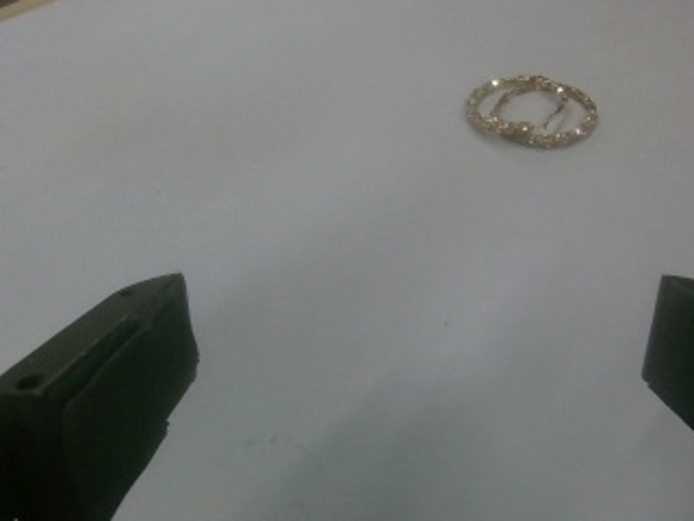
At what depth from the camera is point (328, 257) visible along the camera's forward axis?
176mm

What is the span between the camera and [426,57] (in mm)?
239

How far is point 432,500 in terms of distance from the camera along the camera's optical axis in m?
0.124

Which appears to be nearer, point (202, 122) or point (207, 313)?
point (207, 313)

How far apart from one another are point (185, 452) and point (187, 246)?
0.081m

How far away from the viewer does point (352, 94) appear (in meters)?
0.231

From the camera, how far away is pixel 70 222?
211mm

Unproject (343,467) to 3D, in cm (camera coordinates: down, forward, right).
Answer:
(5.8, 13.3, -0.1)

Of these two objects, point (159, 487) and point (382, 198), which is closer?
point (159, 487)

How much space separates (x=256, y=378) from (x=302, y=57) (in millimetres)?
182

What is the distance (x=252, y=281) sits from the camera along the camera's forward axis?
0.175 m

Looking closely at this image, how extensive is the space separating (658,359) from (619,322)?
0.060m

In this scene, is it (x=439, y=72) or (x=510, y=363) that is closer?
(x=510, y=363)

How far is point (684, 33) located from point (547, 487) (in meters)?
0.223

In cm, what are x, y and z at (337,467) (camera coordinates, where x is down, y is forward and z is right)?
(5.9, 13.3, -0.3)

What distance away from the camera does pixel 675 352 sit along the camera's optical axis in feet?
0.271

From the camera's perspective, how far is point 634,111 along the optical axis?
0.193 meters
